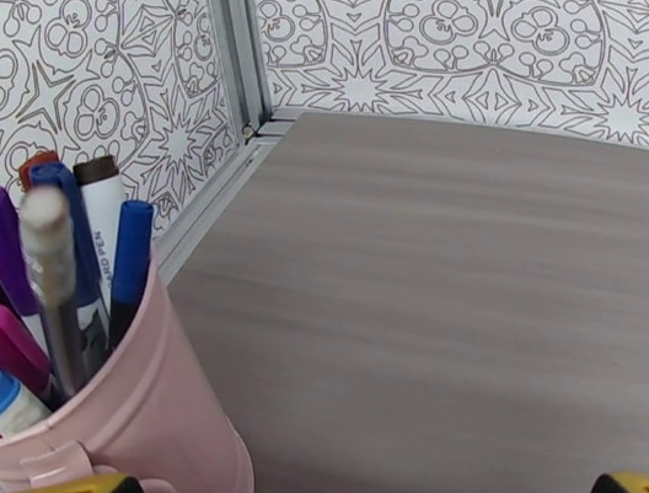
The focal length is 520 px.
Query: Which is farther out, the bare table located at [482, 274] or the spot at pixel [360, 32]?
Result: the spot at pixel [360, 32]
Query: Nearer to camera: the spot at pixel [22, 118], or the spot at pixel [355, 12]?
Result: the spot at pixel [22, 118]
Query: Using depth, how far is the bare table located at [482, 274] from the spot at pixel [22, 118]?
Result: ~11.2 in
